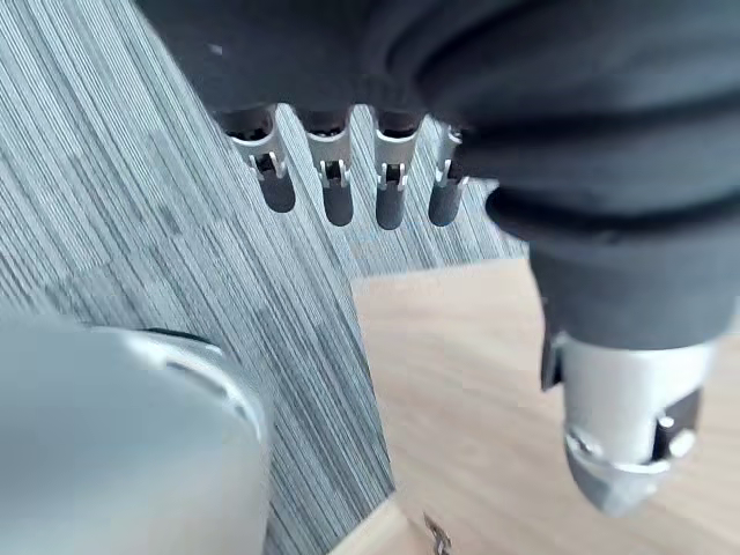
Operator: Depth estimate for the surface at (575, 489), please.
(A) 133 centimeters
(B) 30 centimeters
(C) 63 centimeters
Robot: B
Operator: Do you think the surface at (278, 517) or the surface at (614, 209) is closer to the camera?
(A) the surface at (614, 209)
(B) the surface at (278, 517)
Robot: A
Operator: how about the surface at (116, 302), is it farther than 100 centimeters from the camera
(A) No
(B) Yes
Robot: A
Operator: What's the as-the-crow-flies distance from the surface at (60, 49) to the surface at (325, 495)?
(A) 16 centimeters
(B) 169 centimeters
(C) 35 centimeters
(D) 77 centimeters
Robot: D
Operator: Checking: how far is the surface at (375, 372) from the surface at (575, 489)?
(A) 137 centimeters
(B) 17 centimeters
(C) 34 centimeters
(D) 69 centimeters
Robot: C
